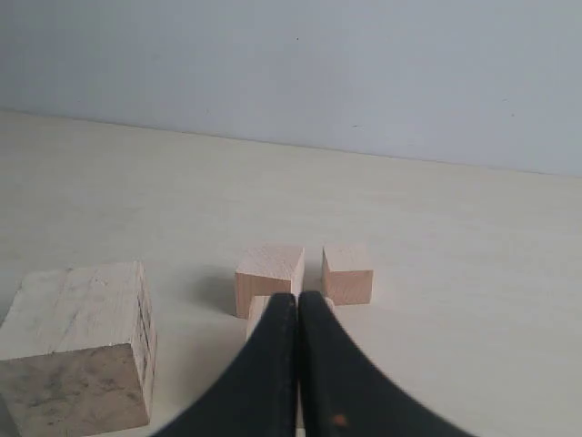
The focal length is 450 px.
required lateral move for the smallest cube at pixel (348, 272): right
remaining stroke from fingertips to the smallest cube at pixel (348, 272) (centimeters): 23.7
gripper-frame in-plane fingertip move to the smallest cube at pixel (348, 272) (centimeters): right by 5.2, down by 11.8
